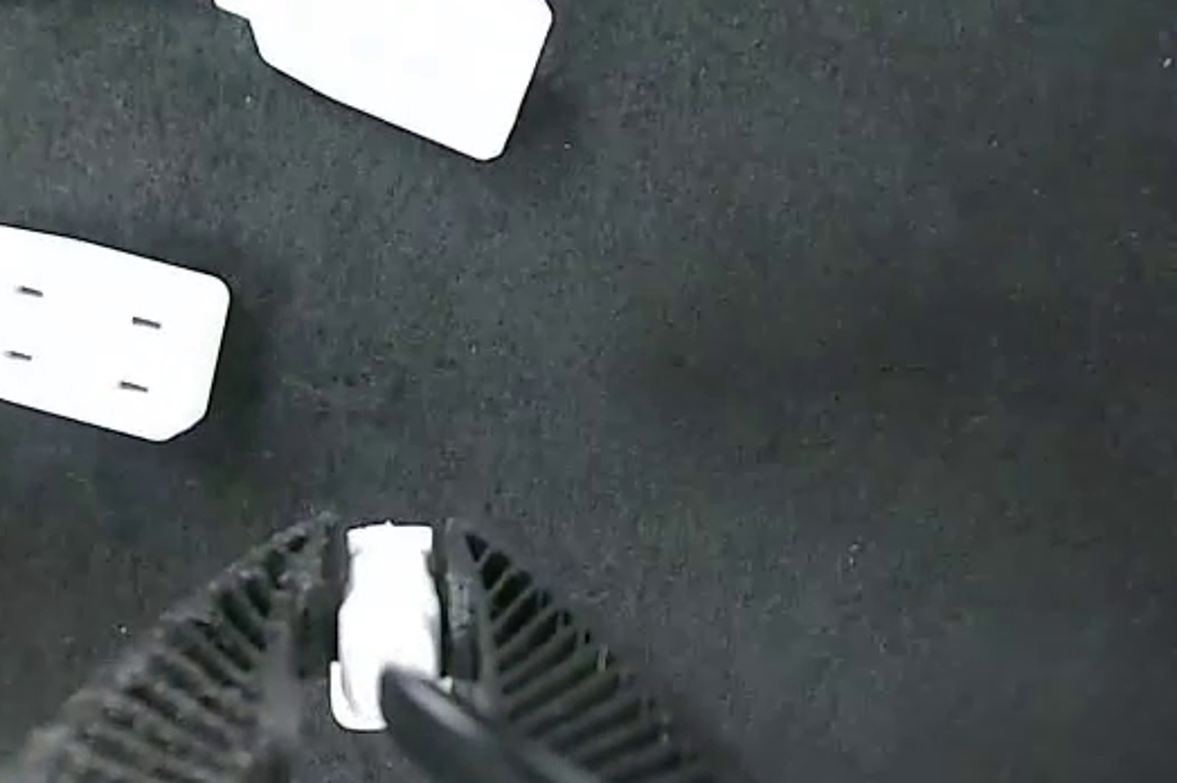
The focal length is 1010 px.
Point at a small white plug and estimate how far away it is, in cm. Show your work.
Position in the image: (381, 610)
Endpoints: (338, 626), (442, 626)
Apparent size = 442 − 338 = 104 px
Actual size ≈ 1.2 cm
Depth = focal length × actual size ÷ apparent size = 1010 × 1.2 ÷ 104 = 11.7 cm
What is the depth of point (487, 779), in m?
0.09
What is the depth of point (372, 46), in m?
0.17
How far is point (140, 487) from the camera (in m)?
0.20
